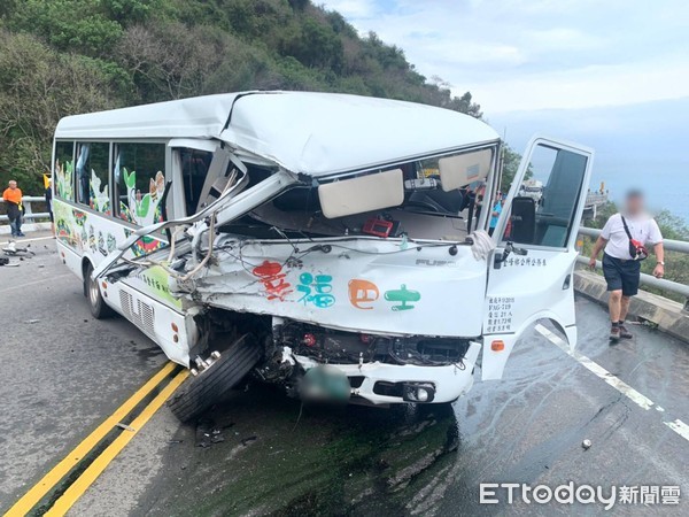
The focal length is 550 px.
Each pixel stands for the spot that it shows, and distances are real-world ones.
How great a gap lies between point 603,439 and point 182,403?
3.38 m

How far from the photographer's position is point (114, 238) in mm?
6344

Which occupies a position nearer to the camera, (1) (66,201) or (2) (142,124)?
(2) (142,124)

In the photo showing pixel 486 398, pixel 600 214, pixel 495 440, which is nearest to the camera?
pixel 495 440

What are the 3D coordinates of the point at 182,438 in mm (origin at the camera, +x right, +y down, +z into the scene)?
(-1278, 1414, 4340)

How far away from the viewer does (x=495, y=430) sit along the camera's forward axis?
456cm

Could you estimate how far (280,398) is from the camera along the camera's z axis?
496 cm

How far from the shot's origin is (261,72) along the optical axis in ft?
144

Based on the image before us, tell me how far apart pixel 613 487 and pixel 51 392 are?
4780 mm

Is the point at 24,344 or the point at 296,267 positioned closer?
the point at 296,267

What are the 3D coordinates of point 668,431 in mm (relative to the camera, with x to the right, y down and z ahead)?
(2690, 1433, 4574)

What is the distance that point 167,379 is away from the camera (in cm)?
551

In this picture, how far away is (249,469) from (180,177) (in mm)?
2508

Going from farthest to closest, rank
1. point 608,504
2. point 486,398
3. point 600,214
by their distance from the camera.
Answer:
1. point 600,214
2. point 486,398
3. point 608,504

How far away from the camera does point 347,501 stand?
140 inches

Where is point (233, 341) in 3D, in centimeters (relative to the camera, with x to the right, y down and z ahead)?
(-90, 68, 450)

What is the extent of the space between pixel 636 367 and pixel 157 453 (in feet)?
16.6

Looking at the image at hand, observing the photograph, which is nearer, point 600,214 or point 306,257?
point 306,257

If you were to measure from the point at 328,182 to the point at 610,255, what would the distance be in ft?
16.2

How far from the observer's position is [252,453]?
411cm

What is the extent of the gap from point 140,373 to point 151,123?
8.23ft

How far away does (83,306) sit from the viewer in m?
8.33

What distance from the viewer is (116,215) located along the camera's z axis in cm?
634
